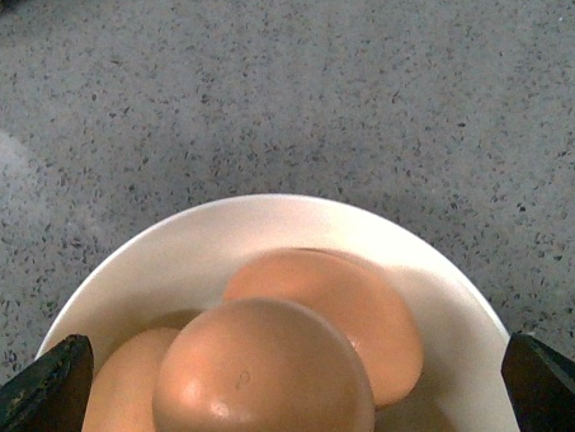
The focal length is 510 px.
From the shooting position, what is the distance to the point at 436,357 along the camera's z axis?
0.132 metres

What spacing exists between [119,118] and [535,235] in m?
0.169

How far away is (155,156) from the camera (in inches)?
8.06

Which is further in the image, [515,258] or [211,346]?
[515,258]

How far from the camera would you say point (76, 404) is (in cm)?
8.8

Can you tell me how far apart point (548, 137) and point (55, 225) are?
19.5 cm

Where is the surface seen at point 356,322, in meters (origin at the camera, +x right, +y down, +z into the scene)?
(0.017, 0.026, 0.126)

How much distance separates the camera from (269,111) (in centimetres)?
21.6

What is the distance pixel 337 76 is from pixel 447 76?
47mm

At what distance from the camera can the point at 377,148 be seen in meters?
0.205

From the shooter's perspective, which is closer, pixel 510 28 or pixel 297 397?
pixel 297 397

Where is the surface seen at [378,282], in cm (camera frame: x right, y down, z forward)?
(2.4, 1.7, 13.3)

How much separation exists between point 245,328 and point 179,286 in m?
0.061

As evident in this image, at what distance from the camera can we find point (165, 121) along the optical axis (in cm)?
21.4

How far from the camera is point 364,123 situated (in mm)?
211

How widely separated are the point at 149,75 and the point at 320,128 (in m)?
0.083

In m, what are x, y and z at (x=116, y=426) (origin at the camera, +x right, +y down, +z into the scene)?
(-0.039, 0.048, 0.112)

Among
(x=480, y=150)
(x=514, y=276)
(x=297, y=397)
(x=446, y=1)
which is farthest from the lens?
(x=446, y=1)

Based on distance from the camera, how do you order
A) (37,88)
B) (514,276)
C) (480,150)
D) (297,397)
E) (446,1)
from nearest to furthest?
(297,397) → (514,276) → (480,150) → (37,88) → (446,1)

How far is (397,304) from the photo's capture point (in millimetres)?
132

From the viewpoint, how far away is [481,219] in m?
0.187

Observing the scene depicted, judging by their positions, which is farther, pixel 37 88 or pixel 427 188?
pixel 37 88

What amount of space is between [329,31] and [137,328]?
0.167 meters
